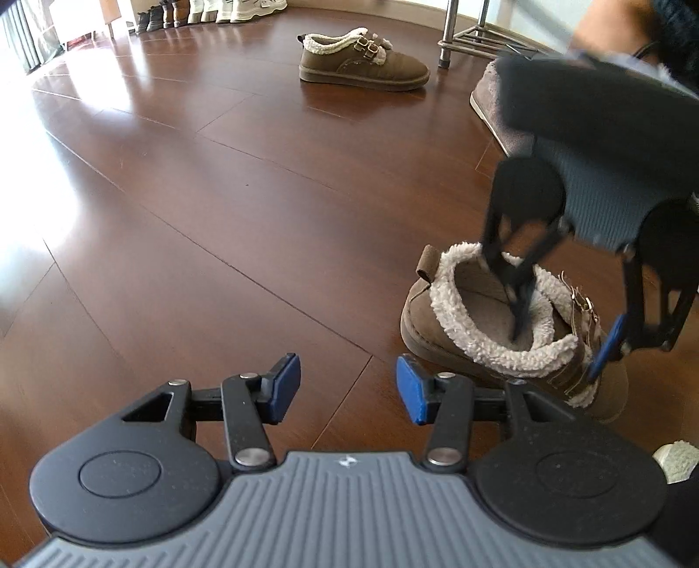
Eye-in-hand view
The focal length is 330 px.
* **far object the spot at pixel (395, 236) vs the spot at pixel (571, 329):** The spot at pixel (395, 236).
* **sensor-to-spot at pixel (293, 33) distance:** 27.2 inches.
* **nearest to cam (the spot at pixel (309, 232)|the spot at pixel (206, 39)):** The spot at pixel (309, 232).
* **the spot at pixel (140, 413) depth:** 3.0 inches.
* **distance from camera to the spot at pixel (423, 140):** 16.8 inches.
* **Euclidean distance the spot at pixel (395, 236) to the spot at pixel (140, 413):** 11.8 inches.
